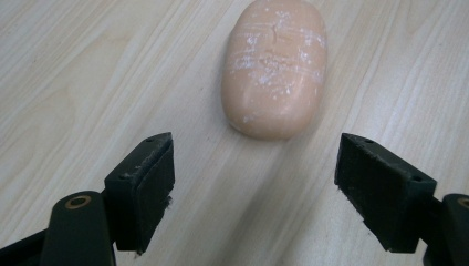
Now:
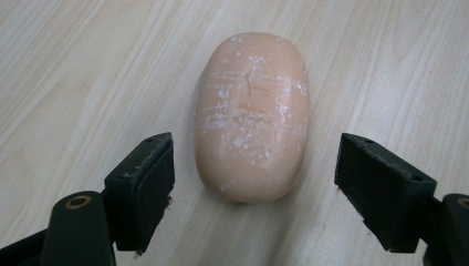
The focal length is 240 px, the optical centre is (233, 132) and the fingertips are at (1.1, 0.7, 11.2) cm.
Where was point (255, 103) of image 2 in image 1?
[279, 49]
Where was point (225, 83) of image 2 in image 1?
[253, 32]
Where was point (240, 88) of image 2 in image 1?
[267, 36]
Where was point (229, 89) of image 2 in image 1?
[257, 37]
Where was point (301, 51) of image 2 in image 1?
[322, 16]
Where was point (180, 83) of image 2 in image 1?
[211, 40]
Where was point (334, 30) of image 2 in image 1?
[353, 3]
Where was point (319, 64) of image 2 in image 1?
[336, 31]
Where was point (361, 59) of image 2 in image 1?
[375, 31]
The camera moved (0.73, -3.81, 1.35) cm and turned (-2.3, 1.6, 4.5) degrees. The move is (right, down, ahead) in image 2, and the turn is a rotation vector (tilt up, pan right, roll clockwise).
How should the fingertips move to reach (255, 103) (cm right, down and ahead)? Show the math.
In image 1: (279, 49)
Lens distortion: small
Corrected for the turn = (279, 49) rotated by (2.3, -1.6, -4.5) degrees = (266, 35)
Shift in y = 35 - 103 = -68 px
Pixels from centre = 35 - 132 = -97 px
Depth = (focal length * move down - pixels from centre * move ahead) / shift = (240 * (-3.81) - (-97) * 1.35) / (-68) = (-914.4 - (-130.95)) / (-68) = -783.45 / (-68) = 11.5 cm
Right of the camera = (x - centre x) * depth / focal length = (255 - 233) * 11.5 / 240 = 1.1 cm
Down from the camera = (y - centre y) * depth / focal length = (103 - 132) * 11.5 / 240 = -1.4 cm
Offset = (right, down, depth) - fingertips = (1.1, -1.4, 11.5) - (1.1, 0.7, 11.2) = (0.0, -2.1, 0.3) cm
Between the fingers? no
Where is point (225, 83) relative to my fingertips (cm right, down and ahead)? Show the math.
In image 1: (253, 32)
Lens distortion: small
Corrected for the turn = (253, 32) rotated by (2.3, -1.6, -4.5) degrees = (238, 20)
Shift in y = 20 - 83 = -63 px
Pixels from centre = 20 - 132 = -112 px
Depth = (focal length * move down - pixels from centre * move ahead) / shift = (240 * (-3.81) - (-112) * 1.35) / (-63) = (-914.4 - (-151.2)) / (-63) = -763.2 / (-63) = 12.1 cm
Right of the camera = (x - centre x) * depth / focal length = (225 - 233) * 12.1 / 240 = -0.4 cm
Down from the camera = (y - centre y) * depth / focal length = (83 - 132) * 12.1 / 240 = -2.5 cm
Offset = (right, down, depth) - fingertips = (-0.4, -2.5, 12.1) - (1.1, 0.7, 11.2) = (-1.5, -3.2, 0.9) cm
Between the fingers? no
